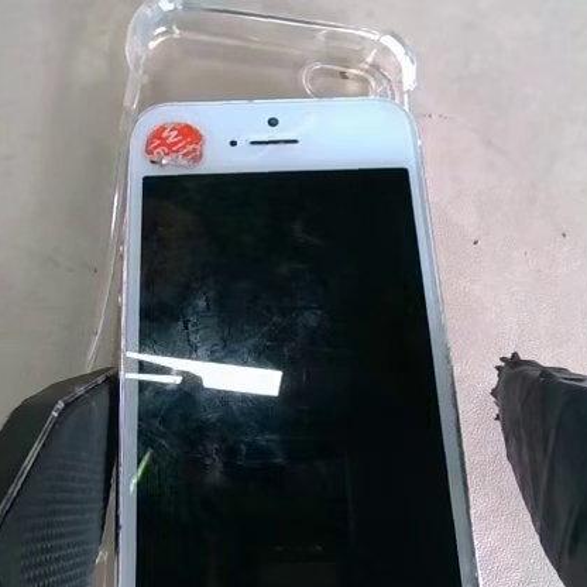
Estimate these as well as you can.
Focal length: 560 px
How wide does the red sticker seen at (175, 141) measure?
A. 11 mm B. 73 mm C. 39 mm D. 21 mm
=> A
